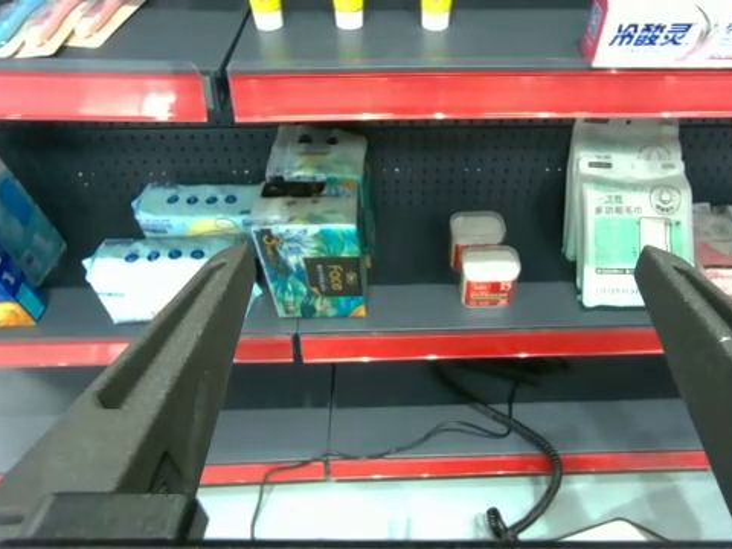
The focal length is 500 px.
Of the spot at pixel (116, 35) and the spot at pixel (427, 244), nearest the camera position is the spot at pixel (116, 35).
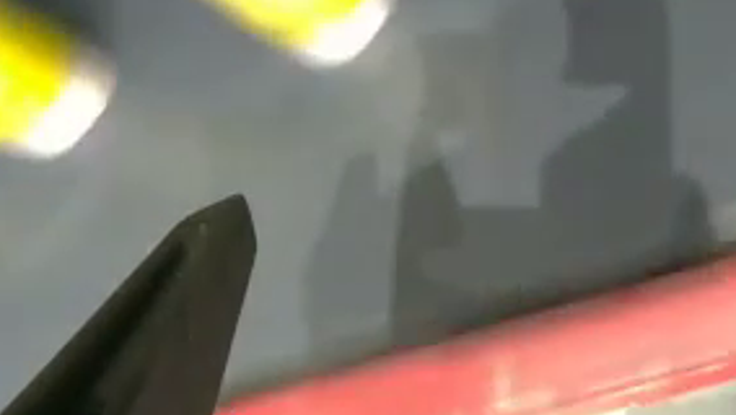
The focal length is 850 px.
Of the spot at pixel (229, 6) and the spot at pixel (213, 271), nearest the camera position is the spot at pixel (213, 271).
